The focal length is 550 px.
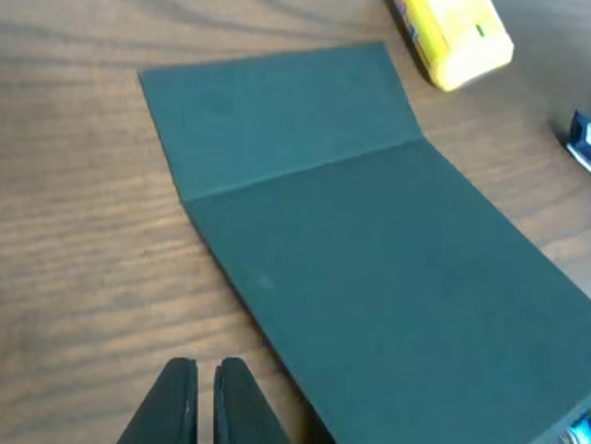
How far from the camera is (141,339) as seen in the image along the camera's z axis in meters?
0.258

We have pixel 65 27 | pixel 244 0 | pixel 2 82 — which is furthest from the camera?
pixel 244 0

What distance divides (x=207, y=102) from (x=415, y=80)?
18.3 centimetres

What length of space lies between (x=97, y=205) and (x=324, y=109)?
0.551ft

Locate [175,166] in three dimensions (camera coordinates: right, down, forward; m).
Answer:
(-0.065, -0.030, 0.290)

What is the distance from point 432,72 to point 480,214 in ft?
0.375

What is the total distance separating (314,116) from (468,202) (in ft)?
0.375

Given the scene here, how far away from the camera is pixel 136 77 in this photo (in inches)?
11.44

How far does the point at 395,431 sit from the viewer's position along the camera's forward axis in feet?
0.810

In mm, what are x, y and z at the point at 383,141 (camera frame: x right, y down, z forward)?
(58, -55, 386)

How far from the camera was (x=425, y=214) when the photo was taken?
35.4cm

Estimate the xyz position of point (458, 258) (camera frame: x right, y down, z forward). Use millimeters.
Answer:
(91, 20, 338)

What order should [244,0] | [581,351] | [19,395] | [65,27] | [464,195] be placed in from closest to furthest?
1. [19,395]
2. [65,27]
3. [581,351]
4. [244,0]
5. [464,195]

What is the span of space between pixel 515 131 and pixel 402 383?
0.293 metres

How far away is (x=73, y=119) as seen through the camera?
0.264m

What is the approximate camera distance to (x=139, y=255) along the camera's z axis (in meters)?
0.268

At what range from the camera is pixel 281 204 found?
31.4 centimetres

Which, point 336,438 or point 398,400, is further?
point 398,400

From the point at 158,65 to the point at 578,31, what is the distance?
473 mm

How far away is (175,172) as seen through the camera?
11.39 inches

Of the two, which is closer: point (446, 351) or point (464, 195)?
point (446, 351)

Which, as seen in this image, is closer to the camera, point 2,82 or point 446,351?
point 2,82

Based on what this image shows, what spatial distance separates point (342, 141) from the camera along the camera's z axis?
36.5cm
